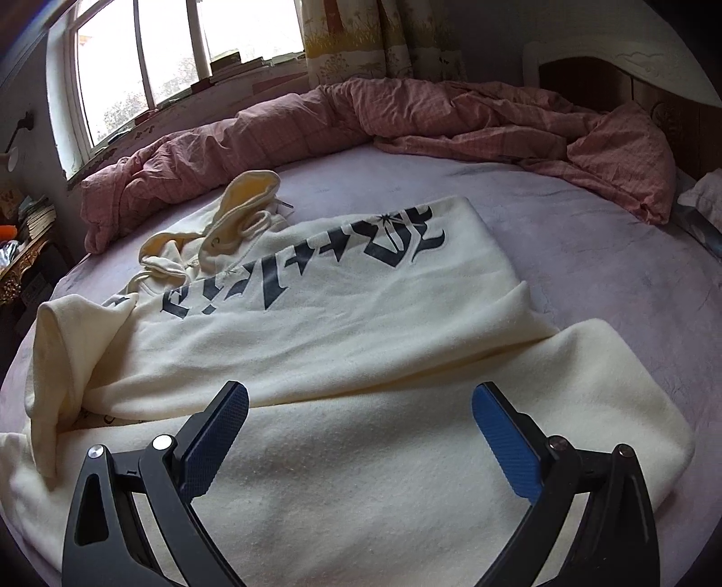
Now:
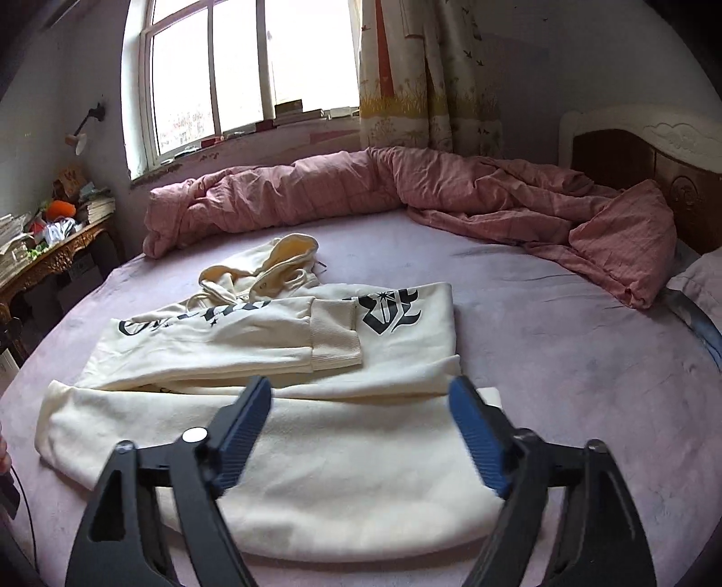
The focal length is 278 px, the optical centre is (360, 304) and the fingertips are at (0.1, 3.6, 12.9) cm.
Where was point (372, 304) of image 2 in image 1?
[372, 230]
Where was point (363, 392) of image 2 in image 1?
[410, 367]
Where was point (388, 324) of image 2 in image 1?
[404, 252]
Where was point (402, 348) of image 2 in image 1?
[438, 280]
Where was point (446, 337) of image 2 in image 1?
[498, 258]
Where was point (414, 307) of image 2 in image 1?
[433, 227]
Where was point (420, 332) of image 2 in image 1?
[456, 256]
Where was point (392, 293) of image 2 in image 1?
[397, 214]
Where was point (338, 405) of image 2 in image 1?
[375, 396]
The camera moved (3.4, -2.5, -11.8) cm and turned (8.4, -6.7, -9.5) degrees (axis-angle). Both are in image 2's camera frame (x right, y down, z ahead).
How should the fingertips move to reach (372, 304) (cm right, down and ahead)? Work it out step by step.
Same point in image 1: (372, 230)
Lens distortion: small
Without the rotation = (372, 230) rotated by (-8.4, 6.7, 9.5) degrees = (413, 277)
Parallax in x = 413 - 372 = 41 px
Pixels from centre = 413 - 360 = 53 px
Depth = (focal length · move right - pixels from centre · move ahead) / parallax = (278 · 3.4 - 53 · (-11.8)) / 41 = (945.2 - (-625.4)) / 41 = 1570.6 / 41 = 38.3 cm
Right of the camera = (x - centre x) · depth / focal length = (372 - 360) · 38.3 / 278 = 1.7 cm
Down from the camera = (y - centre y) · depth / focal length = (304 - 304) · 38.3 / 278 = 0.0 cm
Offset = (right, down, depth) - fingertips = (1.7, 0.0, 38.3) - (0.1, 3.6, 12.9) = (1.6, -3.6, 25.4) cm
Would the fingertips close on that exact spot? no
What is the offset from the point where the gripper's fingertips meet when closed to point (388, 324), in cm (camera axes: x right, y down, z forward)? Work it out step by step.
Same point in image 1: (404, 252)
Lens distortion: small
Without the rotation = (404, 252) rotated by (-8.4, 6.7, 9.5) degrees = (442, 303)
Parallax in x = 442 - 388 = 54 px
Pixels from centre = 442 - 360 = 82 px
Depth = (focal length · move right - pixels from centre · move ahead) / parallax = (278 · 3.4 - 82 · (-11.8)) / 54 = (945.2 - (-967.6)) / 54 = 1912.8 / 54 = 35.4 cm
Right of the camera = (x - centre x) · depth / focal length = (388 - 360) · 35.4 / 278 = 3.6 cm
Down from the camera = (y - centre y) · depth / focal length = (324 - 304) · 35.4 / 278 = 2.5 cm
Offset = (right, down, depth) - fingertips = (3.6, 2.5, 35.4) - (0.1, 3.6, 12.9) = (3.5, -1.1, 22.5) cm
Would the fingertips close on that exact spot? no
